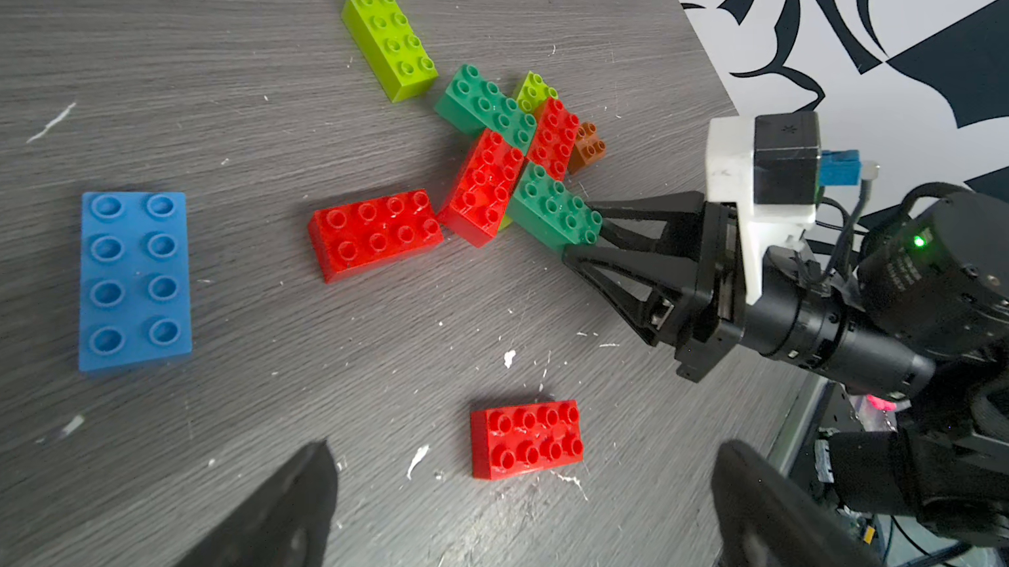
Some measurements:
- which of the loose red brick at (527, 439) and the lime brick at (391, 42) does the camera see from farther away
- The lime brick.
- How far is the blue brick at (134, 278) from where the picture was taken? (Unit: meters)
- 0.168 meters.
